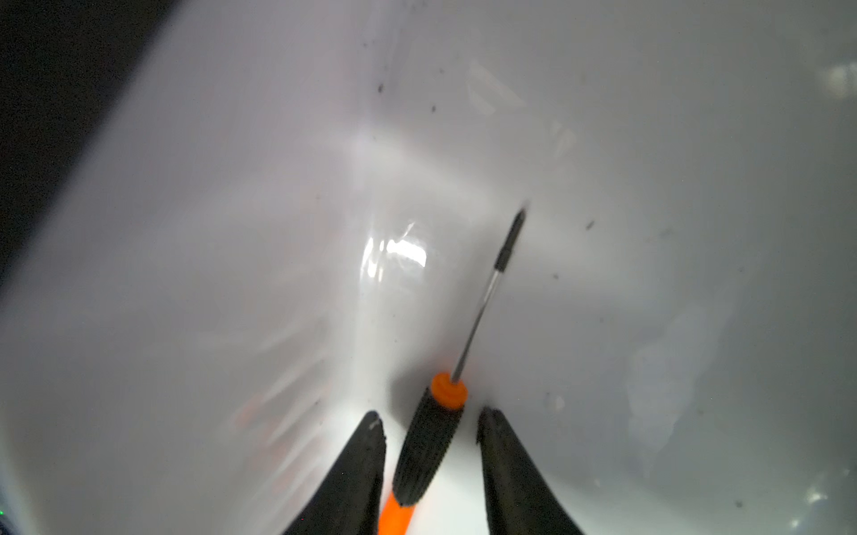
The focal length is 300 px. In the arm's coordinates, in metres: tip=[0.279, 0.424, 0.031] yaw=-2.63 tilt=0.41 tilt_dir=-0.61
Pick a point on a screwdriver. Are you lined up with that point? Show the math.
Screwdriver: pixel (429, 457)
Going straight down, the gripper lands at: (431, 432)
Offset right in the picture ≈ -0.001 m
Offset up in the picture ≈ -0.008 m
Picture right, in the arm's axes = (cos(yaw), sin(yaw)) = (cos(-2.63), sin(-2.63)) = (-0.872, -0.490)
Picture up, in the arm's axes = (-sin(yaw), cos(yaw)) = (0.490, -0.872)
Move = offset right · picture right + offset up · picture up = -0.001 · (-0.872, -0.490) + (-0.008) · (0.490, -0.872) = (-0.003, 0.007) m
Target = tip + move = (0.279, 0.424) + (-0.003, 0.007) = (0.276, 0.431) m
Length of the move = √((-0.003)² + 0.007²) = 0.008 m
Lined up (within 0.02 m)? 0.008 < 0.02, so yes
